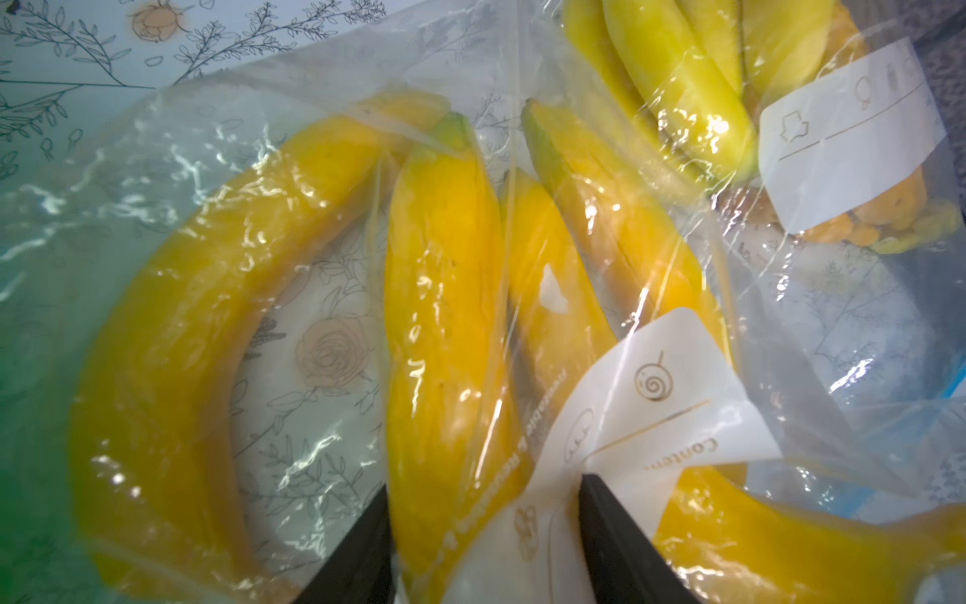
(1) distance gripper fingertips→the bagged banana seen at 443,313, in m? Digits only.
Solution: 0.049
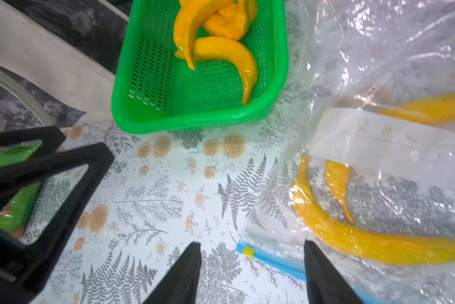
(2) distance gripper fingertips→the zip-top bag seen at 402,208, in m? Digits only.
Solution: 0.226
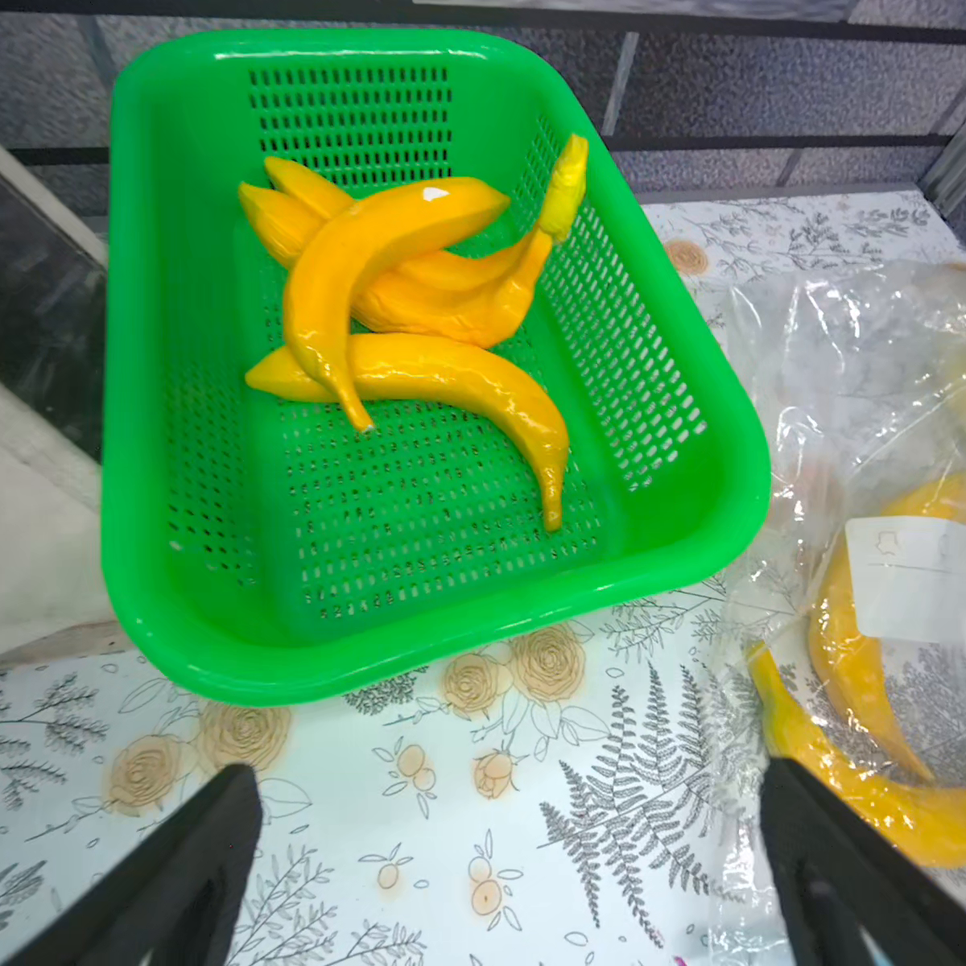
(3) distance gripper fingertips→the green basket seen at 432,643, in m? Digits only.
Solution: 0.102
